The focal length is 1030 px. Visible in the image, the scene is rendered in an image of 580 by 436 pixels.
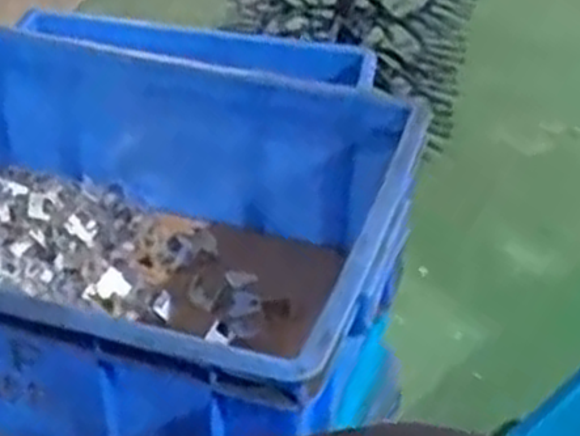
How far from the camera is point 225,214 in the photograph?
877 millimetres

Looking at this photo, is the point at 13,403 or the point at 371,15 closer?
the point at 13,403

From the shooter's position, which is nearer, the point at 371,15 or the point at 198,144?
the point at 198,144

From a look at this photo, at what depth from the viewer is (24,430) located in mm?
636

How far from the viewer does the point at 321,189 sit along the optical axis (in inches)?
30.45

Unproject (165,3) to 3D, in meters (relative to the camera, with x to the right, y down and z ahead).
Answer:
(-0.255, -0.439, 2.111)

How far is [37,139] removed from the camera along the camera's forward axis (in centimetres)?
87.0

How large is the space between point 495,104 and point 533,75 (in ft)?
2.123

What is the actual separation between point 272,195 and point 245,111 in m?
0.076

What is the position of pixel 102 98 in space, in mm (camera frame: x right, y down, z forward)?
(-157, -100, 859)

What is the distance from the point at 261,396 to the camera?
537 mm

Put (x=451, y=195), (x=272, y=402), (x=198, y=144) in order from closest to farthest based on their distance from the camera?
(x=272, y=402) → (x=198, y=144) → (x=451, y=195)

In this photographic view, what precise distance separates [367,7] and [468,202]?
12.96 inches

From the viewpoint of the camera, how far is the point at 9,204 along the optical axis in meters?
0.808

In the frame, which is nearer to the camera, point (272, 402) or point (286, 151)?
point (272, 402)

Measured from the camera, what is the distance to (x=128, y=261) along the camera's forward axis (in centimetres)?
81.6

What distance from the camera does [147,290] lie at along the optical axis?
2.578 feet

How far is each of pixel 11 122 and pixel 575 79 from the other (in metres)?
1.663

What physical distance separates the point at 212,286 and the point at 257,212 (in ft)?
0.276

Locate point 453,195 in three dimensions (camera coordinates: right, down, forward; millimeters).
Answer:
(238, -32, 1530)

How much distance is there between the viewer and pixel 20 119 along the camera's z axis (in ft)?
2.838

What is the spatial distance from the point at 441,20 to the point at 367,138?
0.667 meters

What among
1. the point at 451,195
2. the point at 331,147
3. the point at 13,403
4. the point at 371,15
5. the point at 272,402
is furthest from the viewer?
the point at 451,195
